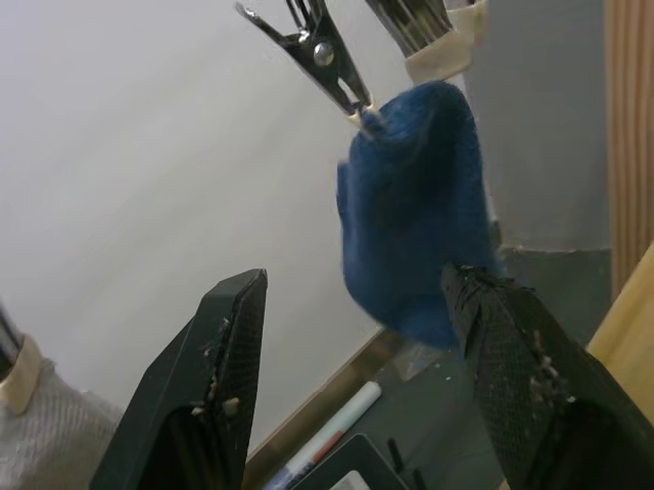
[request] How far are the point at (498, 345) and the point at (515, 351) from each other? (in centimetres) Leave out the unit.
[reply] 0.6
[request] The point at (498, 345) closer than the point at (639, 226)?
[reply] yes
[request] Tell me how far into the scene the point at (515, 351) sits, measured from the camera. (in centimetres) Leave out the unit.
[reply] 6.9
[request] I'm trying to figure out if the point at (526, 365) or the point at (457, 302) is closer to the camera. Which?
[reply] point at (526, 365)
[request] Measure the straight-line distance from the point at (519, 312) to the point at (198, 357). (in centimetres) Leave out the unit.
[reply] 5.7
